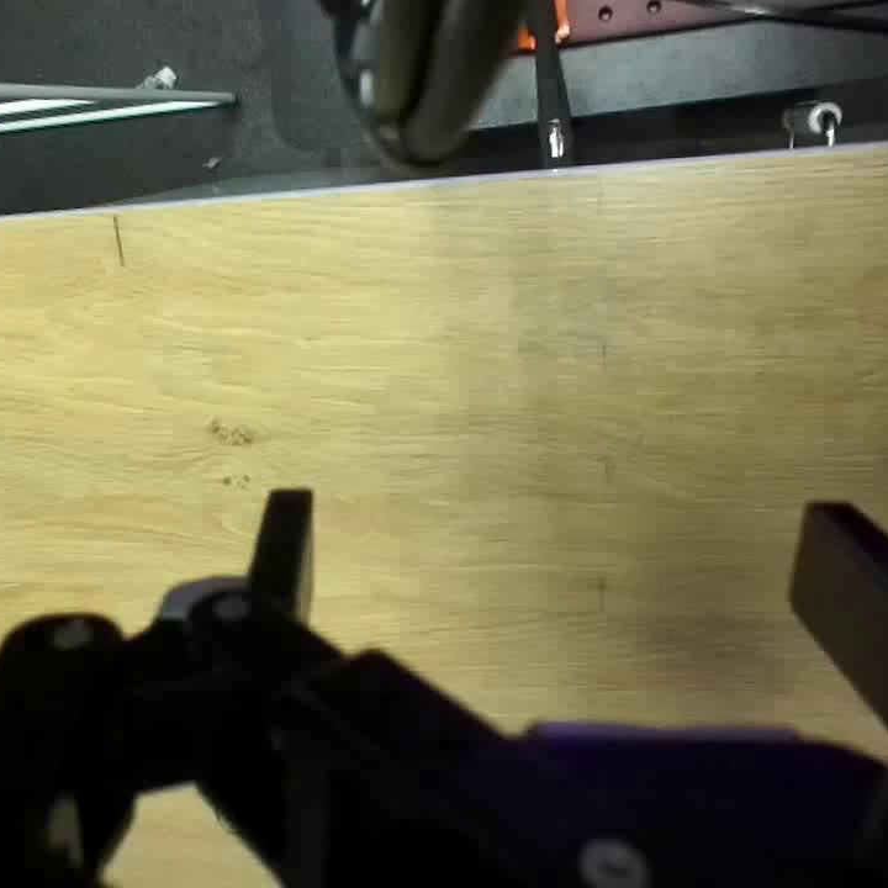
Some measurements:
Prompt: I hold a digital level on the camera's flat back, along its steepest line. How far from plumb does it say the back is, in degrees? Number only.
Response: 67

